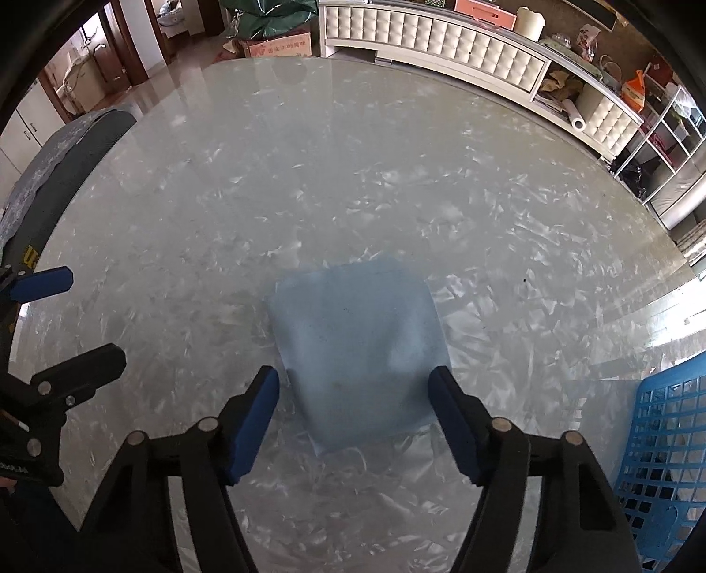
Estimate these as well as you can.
The depth at the cloth located at (357, 347) is 114 mm.
From the camera's viewpoint, the farther of the surface at (313, 92) and the table located at (353, 176) is the surface at (313, 92).
From the lens, the surface at (400, 342) is about 115 mm away.
The z-distance from the camera to the surface at (126, 269) is 131 mm.
The depth at the surface at (564, 299) is 130 mm.
The distance between the camera and the surface at (167, 143) comes out to 173 mm.
The surface at (387, 150) has a depth from the camera of 162 mm.
